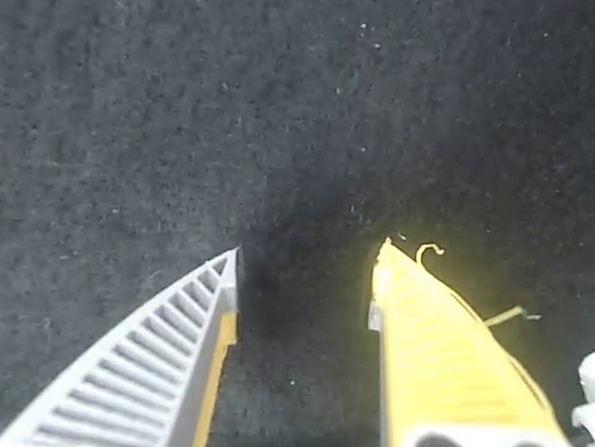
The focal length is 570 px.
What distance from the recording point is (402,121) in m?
0.126

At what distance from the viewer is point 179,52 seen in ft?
0.396

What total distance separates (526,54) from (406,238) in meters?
0.048

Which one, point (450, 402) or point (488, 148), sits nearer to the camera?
point (450, 402)

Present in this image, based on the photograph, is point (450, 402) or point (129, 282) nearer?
point (450, 402)

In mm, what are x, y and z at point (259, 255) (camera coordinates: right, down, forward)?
(-9, 7, 131)

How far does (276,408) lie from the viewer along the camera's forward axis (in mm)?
140

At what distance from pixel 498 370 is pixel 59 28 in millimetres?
106

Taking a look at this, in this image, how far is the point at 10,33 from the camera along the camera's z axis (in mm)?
118

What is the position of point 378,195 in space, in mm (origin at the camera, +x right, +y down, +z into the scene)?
(18, -6, 129)

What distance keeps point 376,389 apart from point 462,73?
0.076 metres

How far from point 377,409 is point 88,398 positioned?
3.01 inches

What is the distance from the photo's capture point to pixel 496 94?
12.5 centimetres

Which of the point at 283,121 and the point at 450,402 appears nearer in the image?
the point at 450,402

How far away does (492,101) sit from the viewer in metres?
0.125

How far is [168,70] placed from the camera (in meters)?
0.121

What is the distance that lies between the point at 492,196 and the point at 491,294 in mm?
23

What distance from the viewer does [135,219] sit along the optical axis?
129mm

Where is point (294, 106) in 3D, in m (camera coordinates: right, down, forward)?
(-0.001, -0.026, 0.124)

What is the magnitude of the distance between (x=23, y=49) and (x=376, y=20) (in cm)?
7.5

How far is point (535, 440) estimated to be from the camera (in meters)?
0.073
